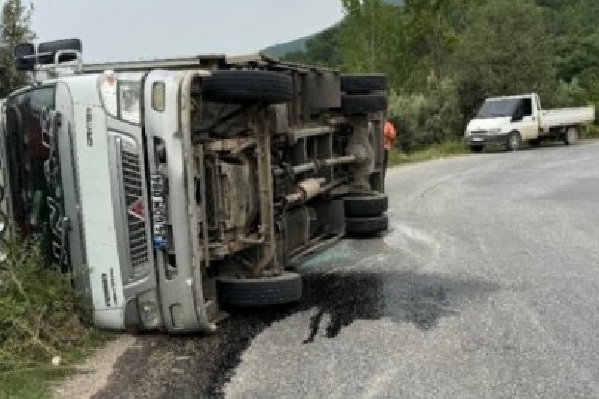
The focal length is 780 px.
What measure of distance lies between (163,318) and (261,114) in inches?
71.4

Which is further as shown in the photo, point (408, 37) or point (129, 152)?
point (408, 37)

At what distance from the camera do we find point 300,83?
793cm

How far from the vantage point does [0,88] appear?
56.8ft

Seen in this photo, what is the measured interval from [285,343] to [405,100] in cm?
2595

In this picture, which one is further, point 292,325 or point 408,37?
point 408,37

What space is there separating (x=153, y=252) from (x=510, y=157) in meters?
19.1

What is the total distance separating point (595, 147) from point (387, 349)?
2314 centimetres

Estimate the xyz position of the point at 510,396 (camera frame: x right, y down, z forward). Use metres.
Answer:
(1.22, 1.13, 4.47)

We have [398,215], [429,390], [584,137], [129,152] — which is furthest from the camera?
[584,137]

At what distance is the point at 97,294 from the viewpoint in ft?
18.8

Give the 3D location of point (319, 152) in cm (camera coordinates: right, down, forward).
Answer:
(23, -53, 867)

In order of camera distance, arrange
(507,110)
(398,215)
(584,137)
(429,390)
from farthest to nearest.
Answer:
(584,137)
(507,110)
(398,215)
(429,390)

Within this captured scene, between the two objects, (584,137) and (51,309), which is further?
(584,137)

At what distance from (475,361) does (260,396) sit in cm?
146

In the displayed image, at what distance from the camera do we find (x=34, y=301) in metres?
5.60

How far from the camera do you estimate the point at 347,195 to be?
32.1 ft

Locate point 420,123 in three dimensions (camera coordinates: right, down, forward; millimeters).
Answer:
(4839, -3027, 30812)

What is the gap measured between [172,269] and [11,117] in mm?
1917

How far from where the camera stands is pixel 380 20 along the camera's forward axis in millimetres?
36288

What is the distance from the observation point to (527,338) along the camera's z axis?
5.53 metres

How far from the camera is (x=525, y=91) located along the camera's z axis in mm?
32975

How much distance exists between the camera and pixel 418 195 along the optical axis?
47.1 ft
